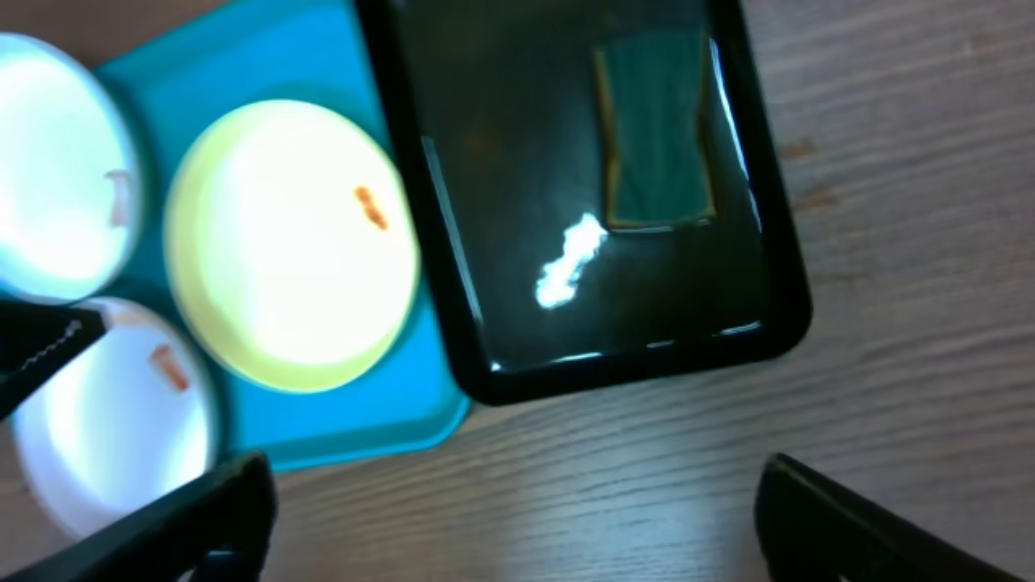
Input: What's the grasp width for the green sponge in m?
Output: It's about 0.046 meters across.
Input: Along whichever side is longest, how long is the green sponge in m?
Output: around 0.099 meters
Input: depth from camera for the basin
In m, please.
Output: About 0.281 meters from the camera.
